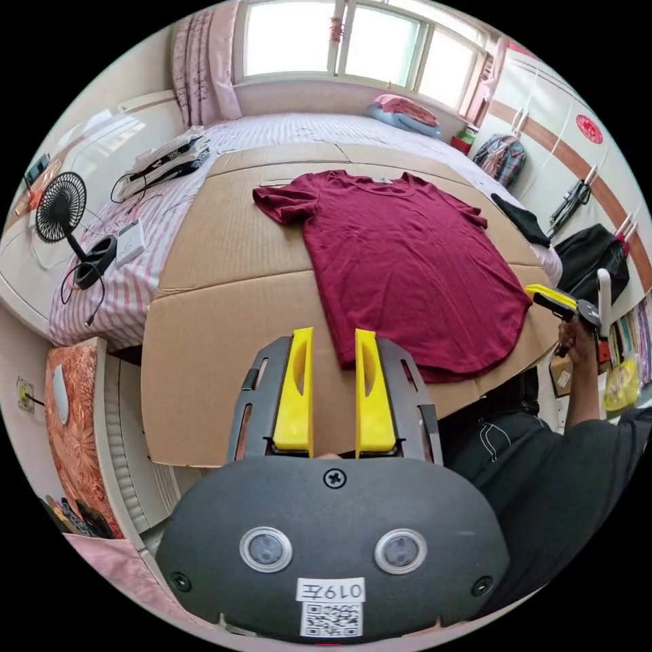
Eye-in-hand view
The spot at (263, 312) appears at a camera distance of two hundred fifty-two millimetres.
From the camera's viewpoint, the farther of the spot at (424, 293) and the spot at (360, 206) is the spot at (360, 206).
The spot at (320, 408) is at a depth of two hundred eleven millimetres.
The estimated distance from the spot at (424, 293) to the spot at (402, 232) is one hundred fifty millimetres.
